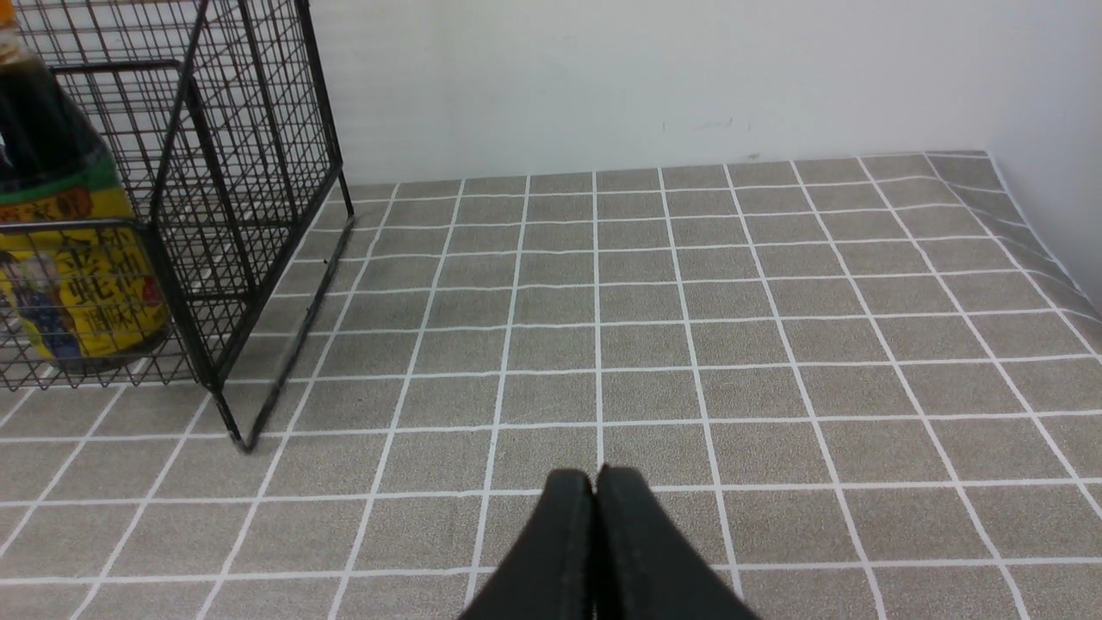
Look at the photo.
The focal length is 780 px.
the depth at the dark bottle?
31.8 cm.
